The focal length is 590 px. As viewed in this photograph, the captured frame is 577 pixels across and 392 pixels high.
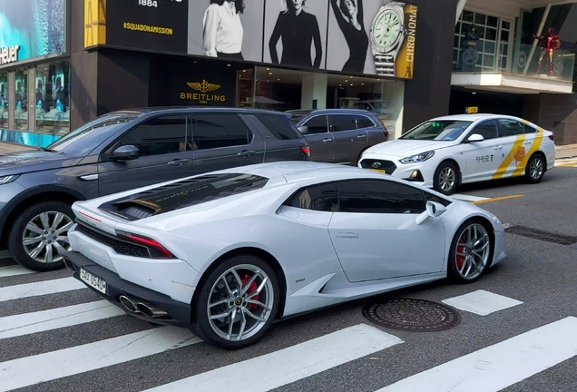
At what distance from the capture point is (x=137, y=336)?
4750 millimetres

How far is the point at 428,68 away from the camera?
2366cm

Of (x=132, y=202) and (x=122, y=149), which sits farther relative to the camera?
(x=122, y=149)

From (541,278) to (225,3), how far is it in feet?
44.9

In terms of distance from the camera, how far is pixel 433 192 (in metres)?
6.11

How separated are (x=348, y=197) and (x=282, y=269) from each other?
1044mm

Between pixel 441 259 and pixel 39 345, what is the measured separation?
3762 mm

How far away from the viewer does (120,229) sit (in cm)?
443

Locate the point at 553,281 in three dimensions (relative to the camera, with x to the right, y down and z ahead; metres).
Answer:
(2.91, 0.94, 6.43)

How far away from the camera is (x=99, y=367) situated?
4.16 meters

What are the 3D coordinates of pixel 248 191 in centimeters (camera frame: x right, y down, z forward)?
(-34, -4, 489)

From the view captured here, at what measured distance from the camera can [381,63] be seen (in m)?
22.0

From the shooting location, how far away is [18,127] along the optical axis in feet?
74.4

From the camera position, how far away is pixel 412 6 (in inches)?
888

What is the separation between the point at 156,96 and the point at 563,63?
1854cm

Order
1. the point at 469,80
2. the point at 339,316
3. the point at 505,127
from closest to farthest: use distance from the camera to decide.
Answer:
the point at 339,316
the point at 505,127
the point at 469,80

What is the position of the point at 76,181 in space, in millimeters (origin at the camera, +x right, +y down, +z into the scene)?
(-2387, -158, 6605)

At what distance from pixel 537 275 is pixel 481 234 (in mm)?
912

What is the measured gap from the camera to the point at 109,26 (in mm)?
15477

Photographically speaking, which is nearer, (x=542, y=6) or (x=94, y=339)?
(x=94, y=339)

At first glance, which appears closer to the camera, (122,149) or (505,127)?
(122,149)

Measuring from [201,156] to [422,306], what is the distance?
11.6ft

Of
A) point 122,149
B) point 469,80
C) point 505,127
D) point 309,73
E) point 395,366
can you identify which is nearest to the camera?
point 395,366
